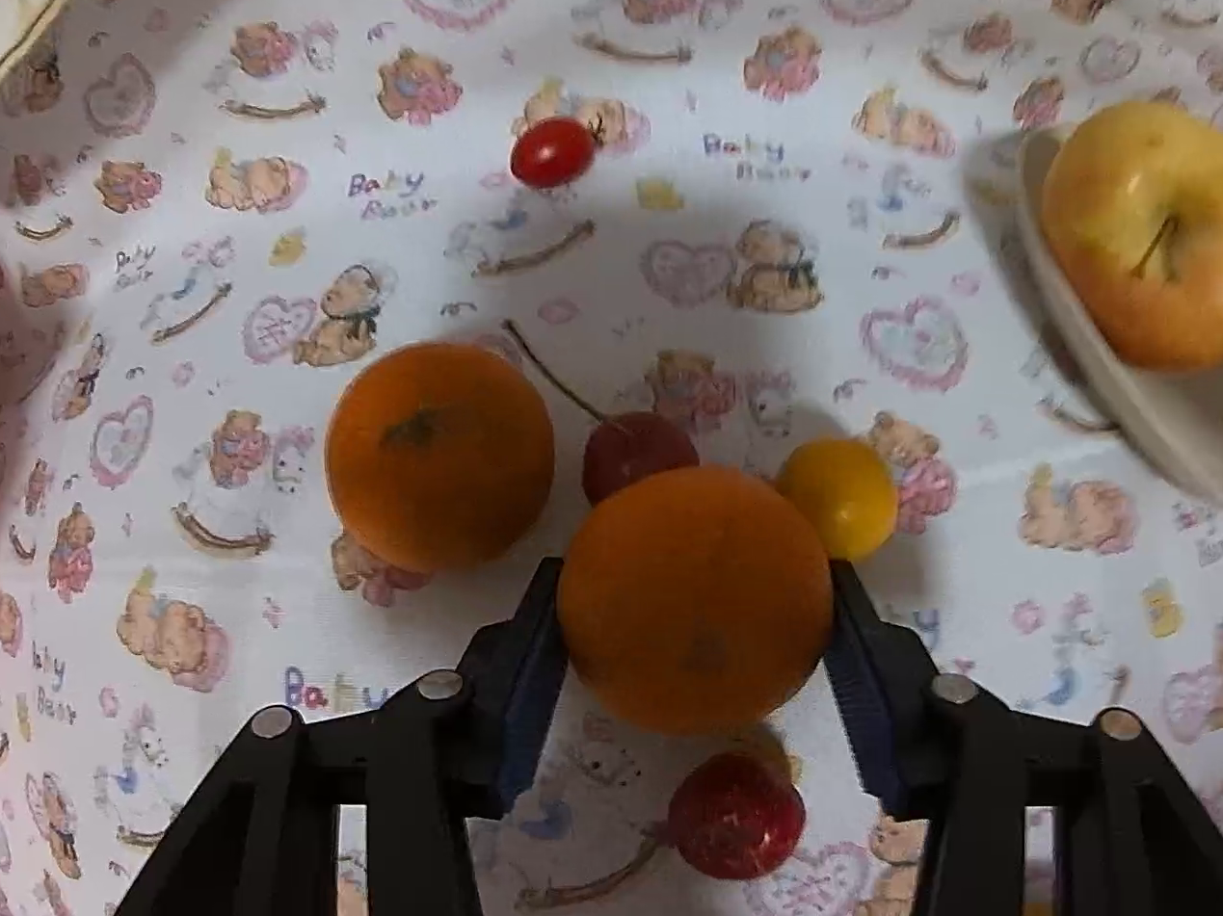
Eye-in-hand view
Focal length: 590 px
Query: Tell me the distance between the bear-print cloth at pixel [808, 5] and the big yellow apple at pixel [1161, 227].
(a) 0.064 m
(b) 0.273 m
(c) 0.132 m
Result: (c)
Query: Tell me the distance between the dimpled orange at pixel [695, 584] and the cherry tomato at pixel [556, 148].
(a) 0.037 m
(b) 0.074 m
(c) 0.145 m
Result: (c)
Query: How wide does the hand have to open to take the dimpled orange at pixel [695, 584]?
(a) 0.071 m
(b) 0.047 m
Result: (b)
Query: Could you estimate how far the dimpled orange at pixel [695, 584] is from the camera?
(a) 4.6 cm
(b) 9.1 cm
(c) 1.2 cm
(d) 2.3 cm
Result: (b)
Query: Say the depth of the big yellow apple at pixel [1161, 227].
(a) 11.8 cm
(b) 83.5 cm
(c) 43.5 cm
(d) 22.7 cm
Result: (a)
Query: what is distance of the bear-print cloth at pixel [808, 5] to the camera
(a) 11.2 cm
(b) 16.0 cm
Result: (b)
